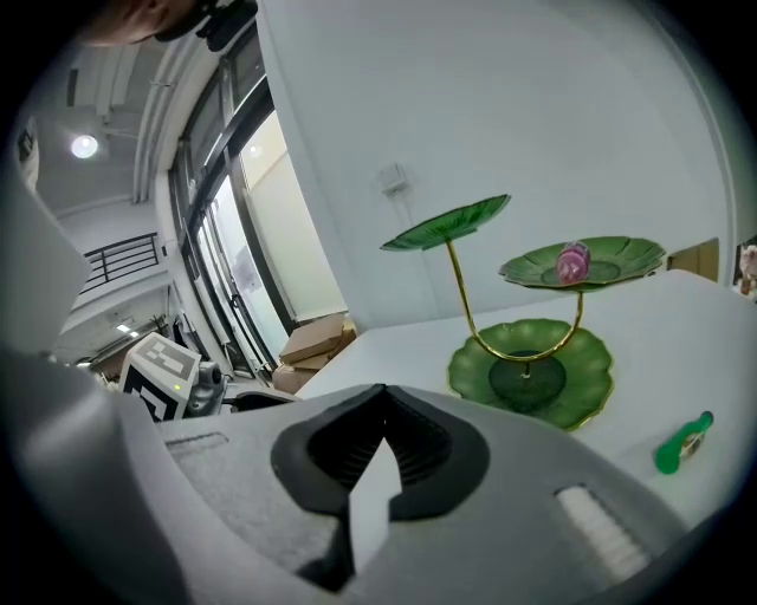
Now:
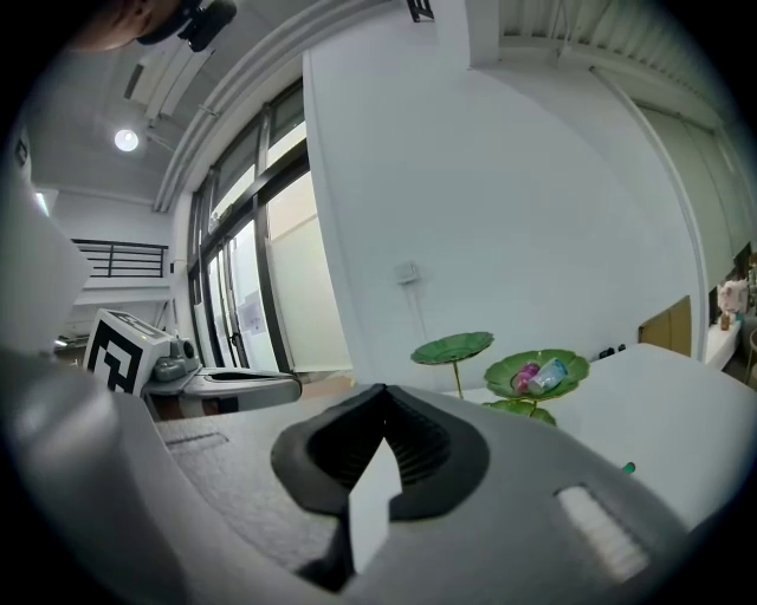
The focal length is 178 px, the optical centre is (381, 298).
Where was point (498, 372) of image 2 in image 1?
[520, 268]
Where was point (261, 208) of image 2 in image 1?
[234, 160]
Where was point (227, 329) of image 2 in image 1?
[227, 293]
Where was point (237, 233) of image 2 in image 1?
[215, 194]
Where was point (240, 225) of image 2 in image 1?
[217, 184]
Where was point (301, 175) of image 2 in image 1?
[268, 113]
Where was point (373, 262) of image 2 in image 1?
[350, 175]
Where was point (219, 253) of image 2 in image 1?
[203, 220]
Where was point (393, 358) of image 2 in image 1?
[387, 285]
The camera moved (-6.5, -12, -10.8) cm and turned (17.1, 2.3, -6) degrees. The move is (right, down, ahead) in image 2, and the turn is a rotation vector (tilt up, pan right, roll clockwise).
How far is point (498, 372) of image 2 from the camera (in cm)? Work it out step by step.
Match in image 1: (520, 268)
Lens distortion: too large to triangulate
Depth by eye ≈ 33.3 cm
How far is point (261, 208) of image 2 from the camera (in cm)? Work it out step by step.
Match in image 1: (234, 160)
Lens distortion: too large to triangulate
Depth by eye ≈ 152.9 cm
